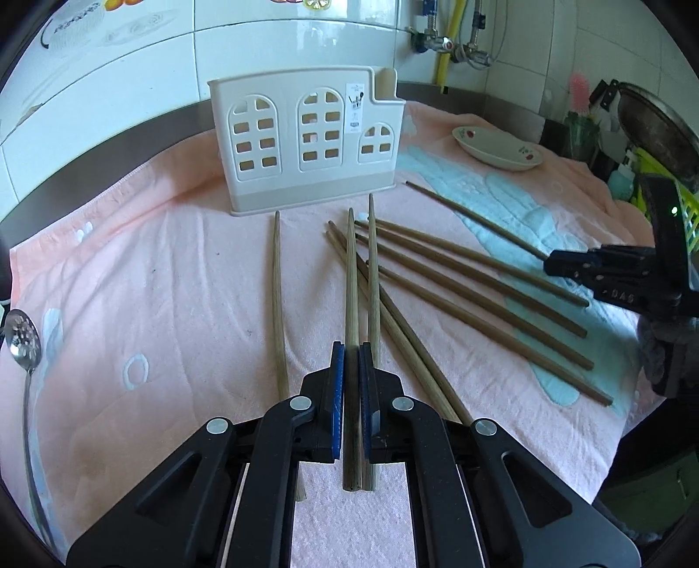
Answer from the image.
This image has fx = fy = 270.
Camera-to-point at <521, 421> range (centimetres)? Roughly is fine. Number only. 12
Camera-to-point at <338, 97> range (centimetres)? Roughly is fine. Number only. 20
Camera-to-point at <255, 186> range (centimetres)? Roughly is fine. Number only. 24
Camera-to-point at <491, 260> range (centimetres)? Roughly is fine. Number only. 22
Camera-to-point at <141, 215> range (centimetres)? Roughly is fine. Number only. 24
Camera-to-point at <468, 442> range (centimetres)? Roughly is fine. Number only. 7
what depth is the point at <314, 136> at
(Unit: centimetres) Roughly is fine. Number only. 22
